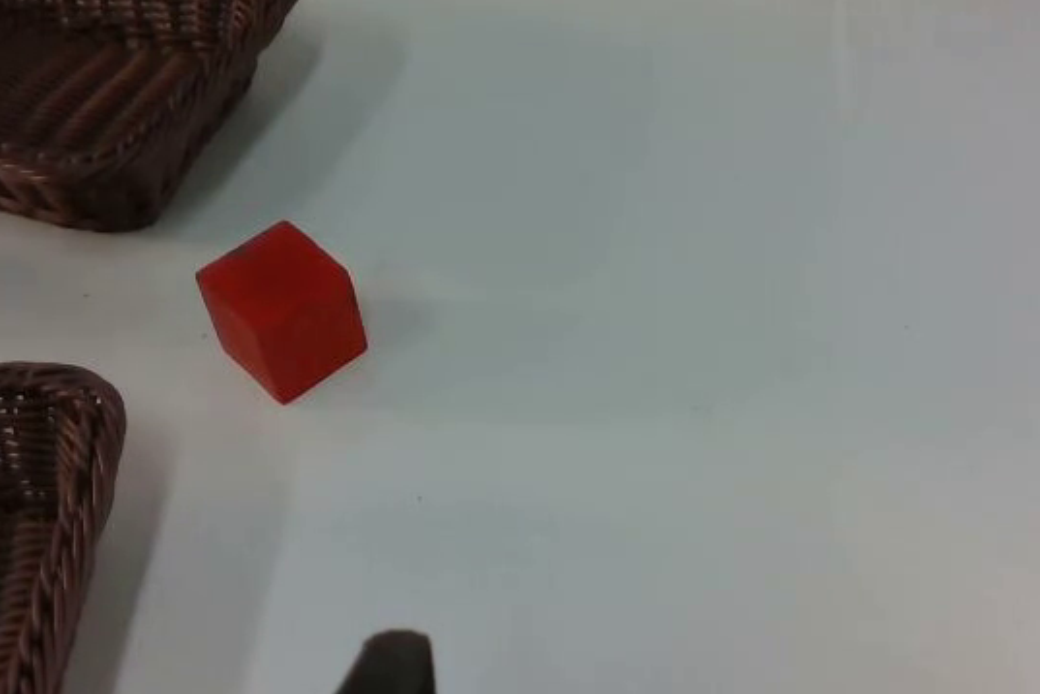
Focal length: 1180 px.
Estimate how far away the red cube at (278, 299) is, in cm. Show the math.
Physical size: about 6.6 cm
Edges: (242, 245), (328, 374)
Apparent size = sqrt((328 - 242)^2 + (374 - 245)^2) = 155 px
Distance from the camera = focal length * physical size / apparent size = 1180 * 6.6 / 155 = 50.2 cm
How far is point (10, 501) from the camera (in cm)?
46.8
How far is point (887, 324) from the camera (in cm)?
51.1
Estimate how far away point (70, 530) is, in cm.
39.6
